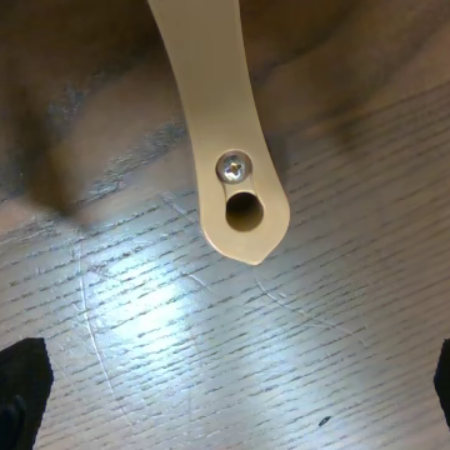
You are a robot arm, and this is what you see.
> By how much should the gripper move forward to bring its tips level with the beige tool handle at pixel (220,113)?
roughly 3.1 cm
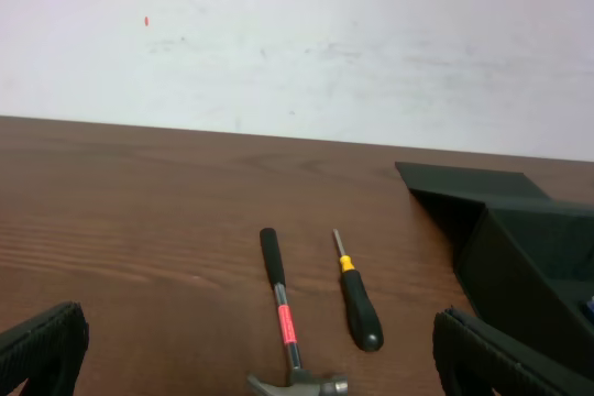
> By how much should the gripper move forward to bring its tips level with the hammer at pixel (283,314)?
roughly 14.3 cm
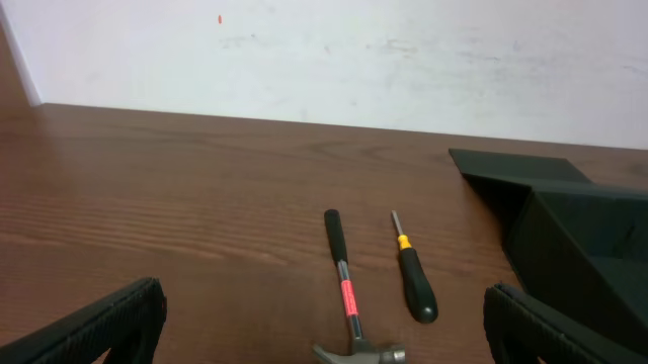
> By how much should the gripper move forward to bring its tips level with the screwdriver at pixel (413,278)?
roughly 15.7 cm
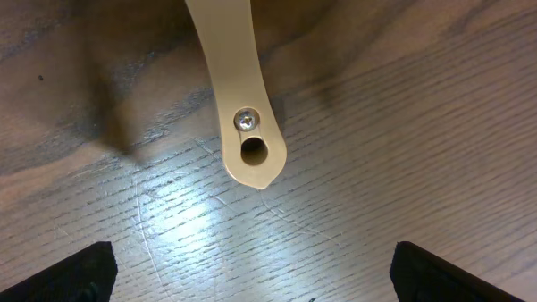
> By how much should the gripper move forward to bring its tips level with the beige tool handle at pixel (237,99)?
roughly 3.0 cm
